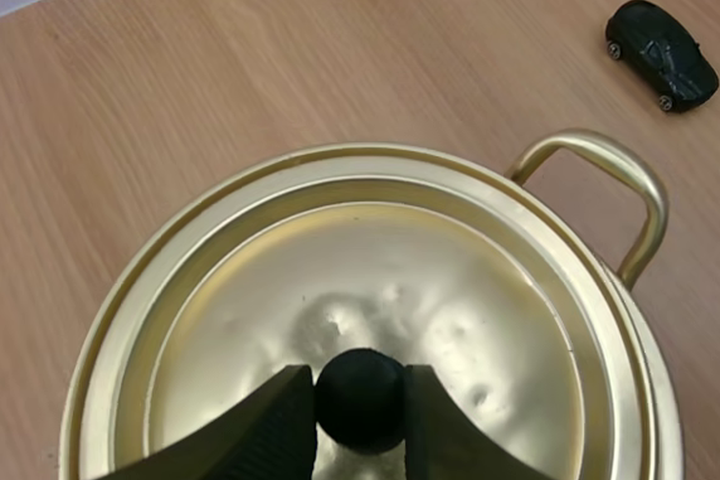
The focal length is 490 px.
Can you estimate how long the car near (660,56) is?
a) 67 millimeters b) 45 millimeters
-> a
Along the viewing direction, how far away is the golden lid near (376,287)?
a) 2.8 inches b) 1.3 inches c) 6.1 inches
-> c
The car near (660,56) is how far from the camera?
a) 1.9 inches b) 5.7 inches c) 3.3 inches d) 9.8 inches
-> d
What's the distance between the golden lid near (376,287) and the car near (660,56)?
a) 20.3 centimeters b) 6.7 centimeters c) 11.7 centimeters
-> a
